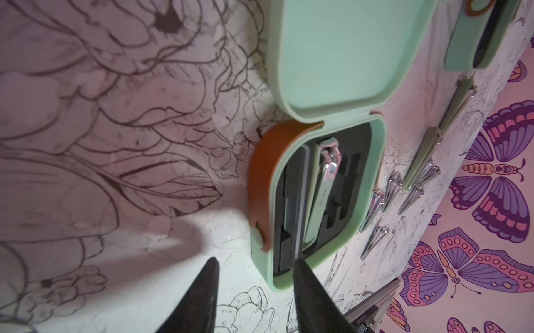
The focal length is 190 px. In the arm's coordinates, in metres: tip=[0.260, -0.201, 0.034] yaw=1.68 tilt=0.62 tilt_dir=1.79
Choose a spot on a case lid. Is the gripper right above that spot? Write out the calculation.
Case lid: pixel (342, 51)
Spot straight below the gripper: (235, 239)
Error right in the image ≈ 0.044 m
Error up in the image ≈ 0.094 m
Image right, in the arm's axes = (cos(yaw), sin(yaw)) = (cos(1.68), sin(1.68)) = (-0.109, 0.994)
Image up, in the arm's axes = (-sin(yaw), cos(yaw)) = (-0.994, -0.109)
Move = error right × image right + error up × image up = 0.044 × (-0.109, 0.994) + 0.094 × (-0.994, -0.109) = (-0.098, 0.033) m
Goal = tip + move = (0.260, -0.201) + (-0.098, 0.033) = (0.162, -0.168) m
Distance to move = √((-0.098)² + 0.033²) = 0.103 m
Lined up (within 0.02 m)? 0.103 ≥ 0.02, so no
